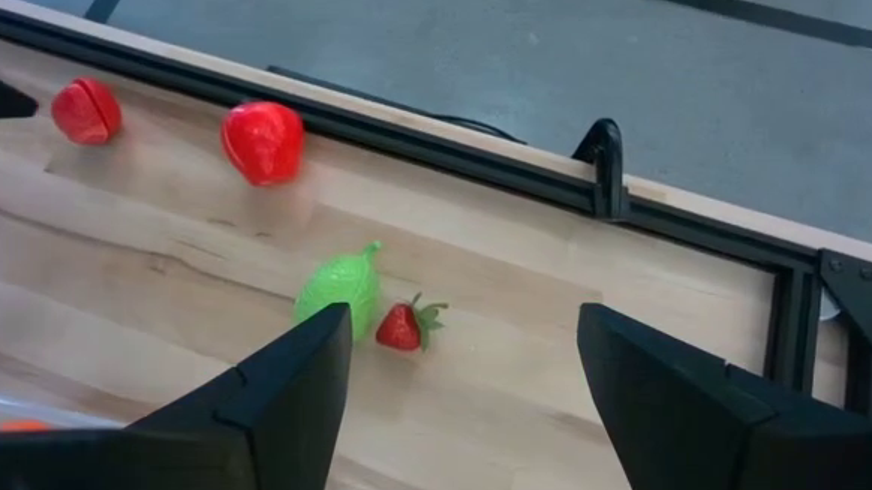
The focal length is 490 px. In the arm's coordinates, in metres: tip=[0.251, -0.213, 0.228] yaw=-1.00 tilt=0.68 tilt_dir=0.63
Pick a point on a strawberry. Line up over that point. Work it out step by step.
Strawberry: at (400, 327)
Going straight down, the gripper lands at: (462, 377)
Error right in the image ≈ -0.041 m
Error up in the image ≈ 0.031 m
Image right, in the arm's axes = (cos(yaw), sin(yaw)) = (cos(-1.00), sin(-1.00)) = (0.540, -0.841)
Image up, in the arm's axes = (-sin(yaw), cos(yaw)) = (0.841, 0.540)
Move = error right × image right + error up × image up = -0.041 × (0.540, -0.841) + 0.031 × (0.841, 0.540) = (0.004, 0.051) m
Target = tip + move = (0.251, -0.213) + (0.004, 0.051) = (0.255, -0.162) m
Length of the move = √(0.004² + 0.051²) = 0.051 m
Lined up to begin with (within 0.02 m)? 0.051 ≥ 0.02, so no
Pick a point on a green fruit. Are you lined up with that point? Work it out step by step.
Green fruit: at (340, 289)
Going straight down, the gripper lands at: (462, 377)
Error right in the image ≈ -0.078 m
Error up in the image ≈ 0.052 m
Image right, in the arm's axes = (cos(yaw), sin(yaw)) = (cos(-1.00), sin(-1.00)) = (0.540, -0.841)
Image up, in the arm's axes = (-sin(yaw), cos(yaw)) = (0.841, 0.540)
Move = error right × image right + error up × image up = -0.078 × (0.540, -0.841) + 0.052 × (0.841, 0.540) = (0.002, 0.094) m
Target = tip + move = (0.251, -0.213) + (0.002, 0.094) = (0.253, -0.119) m
Length of the move = √(0.002² + 0.094²) = 0.094 m
Lined up (within 0.02 m)? 0.094 ≥ 0.02, so no
